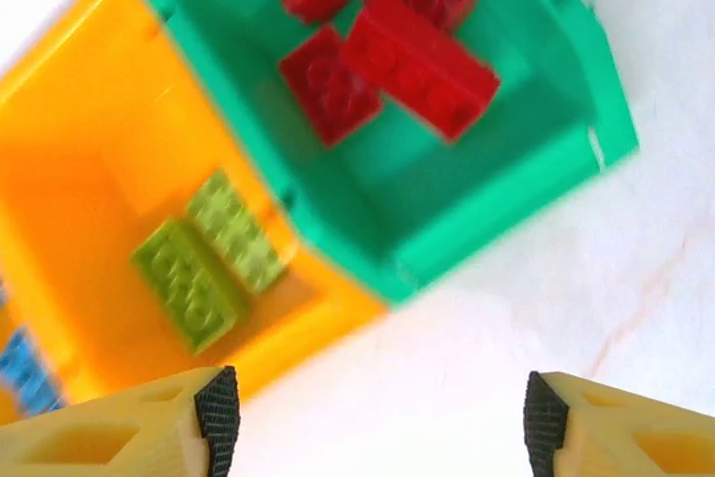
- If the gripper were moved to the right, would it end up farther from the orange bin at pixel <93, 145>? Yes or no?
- Yes.
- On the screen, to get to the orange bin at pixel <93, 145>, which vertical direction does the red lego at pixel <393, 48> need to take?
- Down.
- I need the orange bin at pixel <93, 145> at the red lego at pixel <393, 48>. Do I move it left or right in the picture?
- Right.
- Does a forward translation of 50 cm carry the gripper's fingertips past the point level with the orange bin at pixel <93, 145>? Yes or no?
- Yes.
